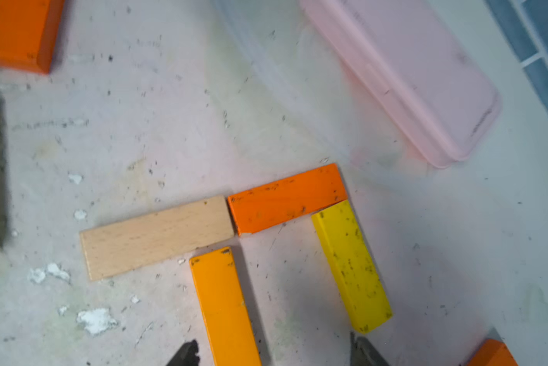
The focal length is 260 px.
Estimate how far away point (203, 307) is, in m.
0.169
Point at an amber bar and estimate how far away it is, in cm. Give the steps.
Location: (228, 322)
Edges: (206, 329), (249, 319)
Span in pixels = √((249 − 206)² + (329 − 319)²) = 44 px
True span ≈ 2.8 cm
Depth = focal length × true span / span in pixels = 260 × 2.8 / 44 = 16.5 cm
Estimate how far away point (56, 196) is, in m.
0.170
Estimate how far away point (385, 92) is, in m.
0.224
